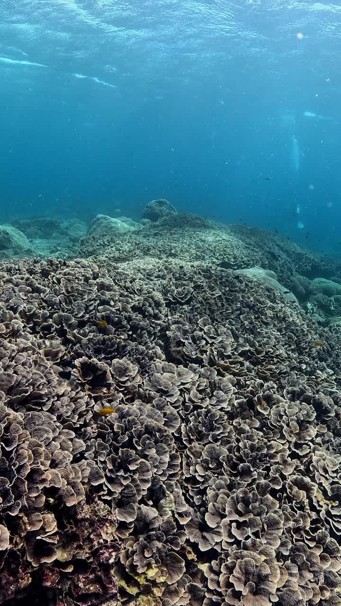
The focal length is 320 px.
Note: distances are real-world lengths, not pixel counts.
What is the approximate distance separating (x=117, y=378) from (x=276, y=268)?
13851mm

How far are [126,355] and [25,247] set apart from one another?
16.7 metres

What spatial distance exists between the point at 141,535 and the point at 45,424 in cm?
147

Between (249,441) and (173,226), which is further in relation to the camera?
(173,226)

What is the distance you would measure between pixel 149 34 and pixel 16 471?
42.1 metres

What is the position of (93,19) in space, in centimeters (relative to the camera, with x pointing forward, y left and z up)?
(2995, 730, 2688)

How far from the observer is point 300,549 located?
346 centimetres

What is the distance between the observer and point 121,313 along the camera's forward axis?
20.2 ft

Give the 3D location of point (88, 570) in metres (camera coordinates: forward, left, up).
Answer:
(2.67, 0.70, -2.27)

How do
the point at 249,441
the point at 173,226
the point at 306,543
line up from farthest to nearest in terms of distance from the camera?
the point at 173,226 > the point at 249,441 > the point at 306,543

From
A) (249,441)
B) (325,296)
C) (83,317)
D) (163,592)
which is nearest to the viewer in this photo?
(163,592)

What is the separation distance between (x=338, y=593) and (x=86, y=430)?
3.17 metres

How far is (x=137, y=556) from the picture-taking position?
9.71ft

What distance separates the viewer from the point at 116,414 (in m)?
3.92

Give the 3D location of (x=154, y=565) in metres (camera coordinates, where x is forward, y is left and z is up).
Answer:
(3.00, 0.15, -2.50)

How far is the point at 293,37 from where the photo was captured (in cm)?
2911

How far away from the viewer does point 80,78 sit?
51.1 m

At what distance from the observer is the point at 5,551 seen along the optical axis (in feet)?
7.47

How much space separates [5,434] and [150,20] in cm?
3846

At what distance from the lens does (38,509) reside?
2.59 metres

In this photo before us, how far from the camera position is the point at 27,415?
10.7ft

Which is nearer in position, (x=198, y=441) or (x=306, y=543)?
(x=306, y=543)

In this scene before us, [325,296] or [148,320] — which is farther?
[325,296]
